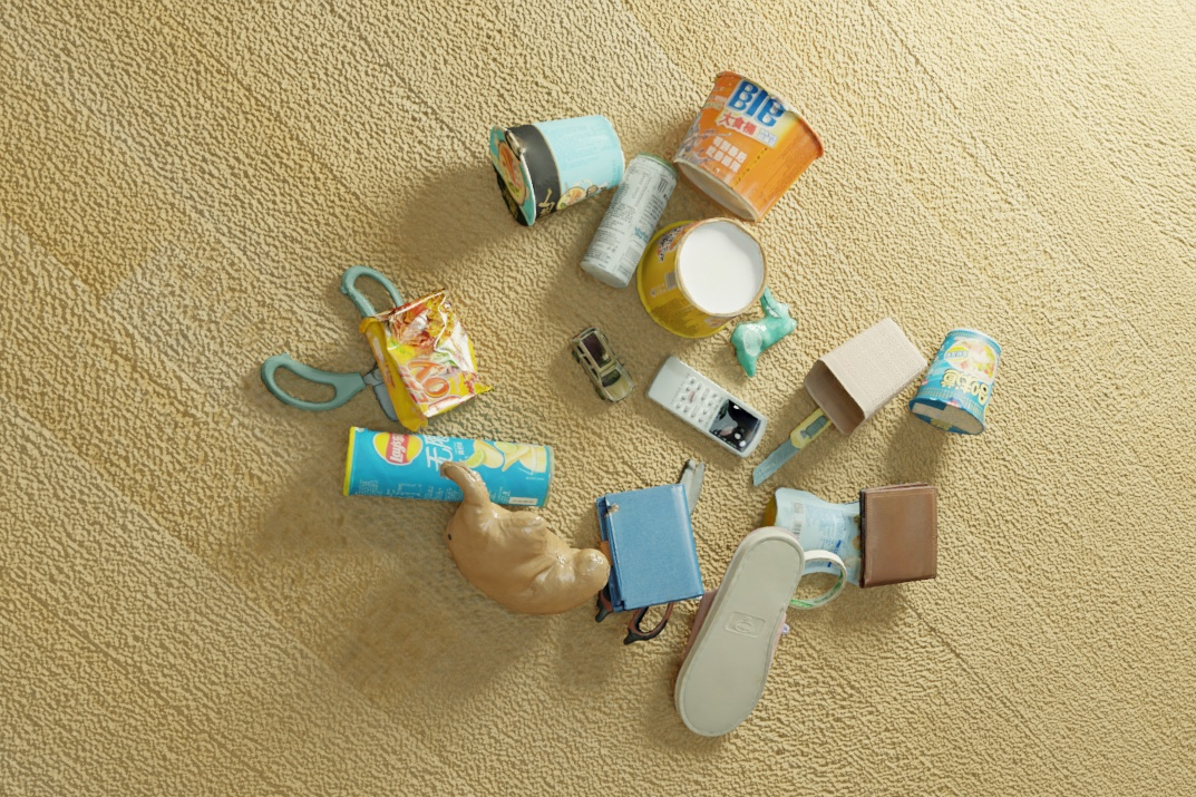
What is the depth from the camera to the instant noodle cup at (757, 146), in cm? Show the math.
Opposite edges: (716, 76), (817, 158)
Real size parallel to the image plane ≈ 14.6 cm
Size in the image = √((817 − 716)² + (158 − 76)²) = 130 px
Focal length ≈ 1020 px
Depth = focal length × real size ÷ size in the image = 1020 × 14.6 ÷ 130 = 114.6 cm
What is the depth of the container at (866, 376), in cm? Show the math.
Opposite edges: (819, 408), (906, 336)
Real size parallel to the image plane ≈ 13.5 cm
Size in the image = √((906 − 819)² + (408 − 336)²) = 113 px
Depth = focal length × real size ÷ size in the image = 1020 × 13.5 ÷ 113 = 121.9 cm
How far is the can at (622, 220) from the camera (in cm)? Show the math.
Opposite edges: (660, 158), (600, 280)
Real size parallel to the image plane ≈ 15.4 cm
Size in the image = √((660 − 600)² + (280 − 158)²) = 136 px
Depth = focal length × real size ÷ size in the image = 1020 × 15.4 ÷ 136 = 115.5 cm
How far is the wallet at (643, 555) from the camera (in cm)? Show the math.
Opposite edges: (635, 489), (656, 605)
Real size parallel to the image plane ≈ 13.2 cm
Size in the image = √((656 − 635)² + (605 − 489)²) = 118 px
Depth = focal length × real size ÷ size in the image = 1020 × 13.2 ÷ 118 = 114.1 cm
